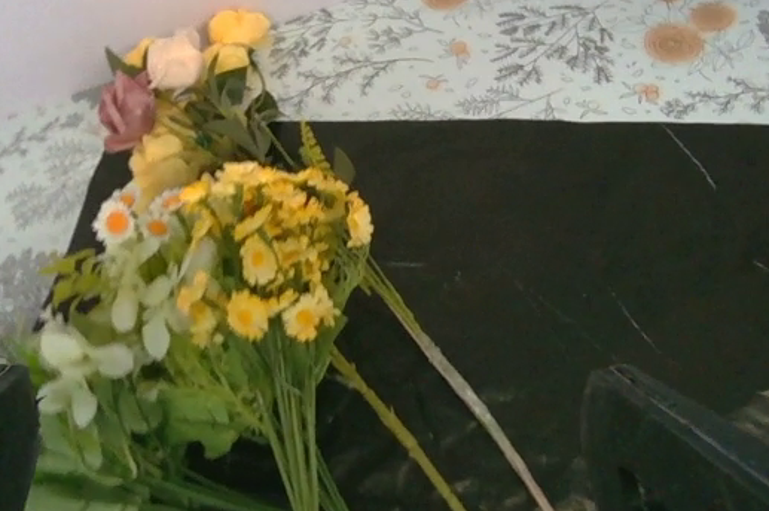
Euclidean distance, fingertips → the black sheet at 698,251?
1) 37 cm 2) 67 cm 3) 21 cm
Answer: 1
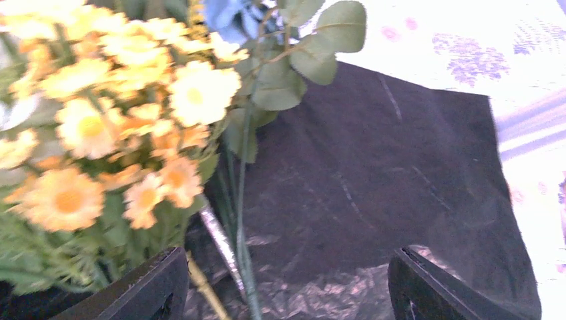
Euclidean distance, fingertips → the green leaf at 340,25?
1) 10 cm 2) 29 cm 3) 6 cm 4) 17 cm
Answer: 4
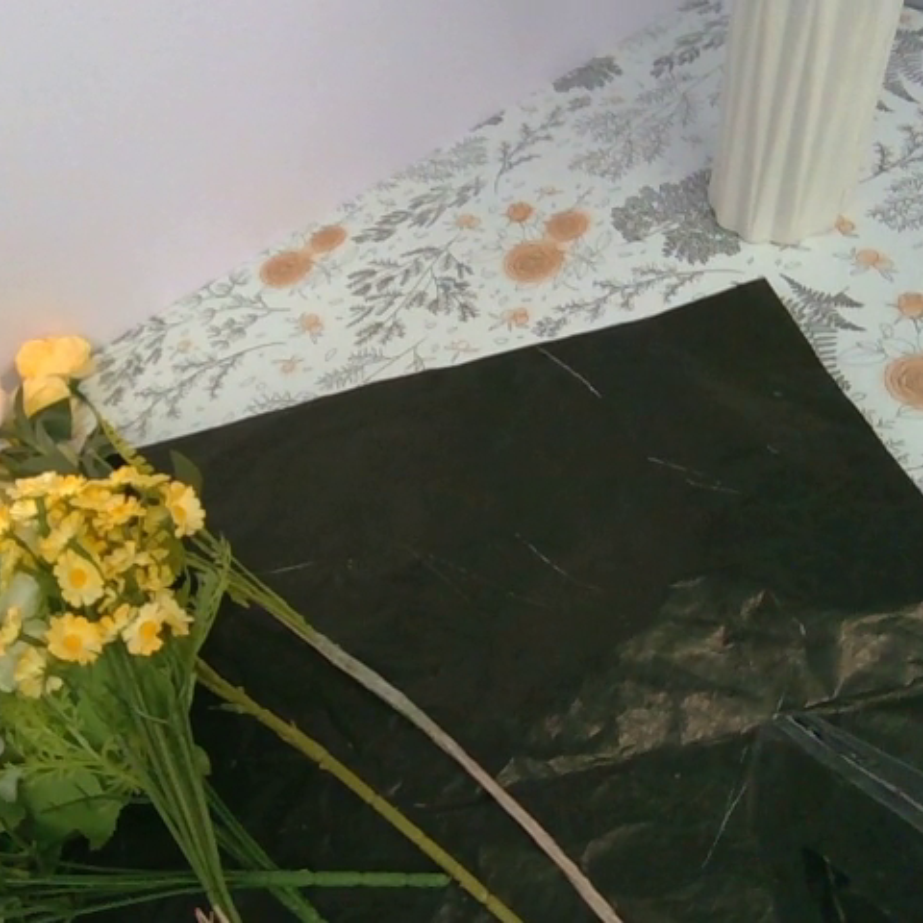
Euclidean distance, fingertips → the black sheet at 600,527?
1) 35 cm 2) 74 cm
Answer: 1
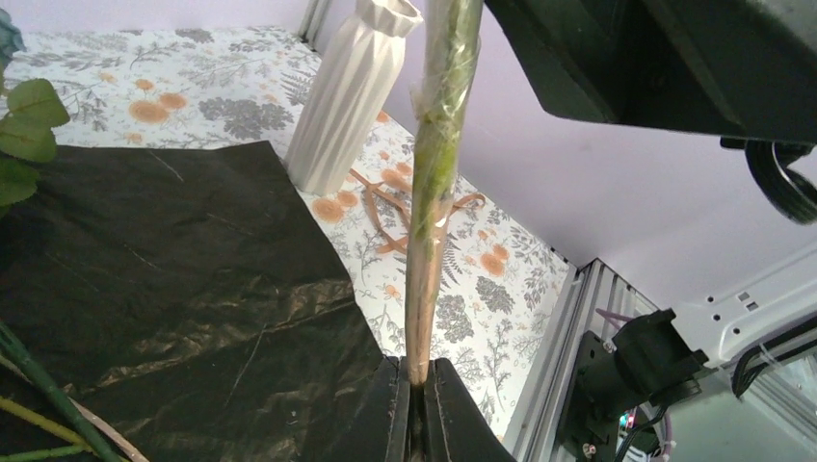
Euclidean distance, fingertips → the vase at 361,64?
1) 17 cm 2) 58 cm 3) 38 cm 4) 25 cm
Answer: 3
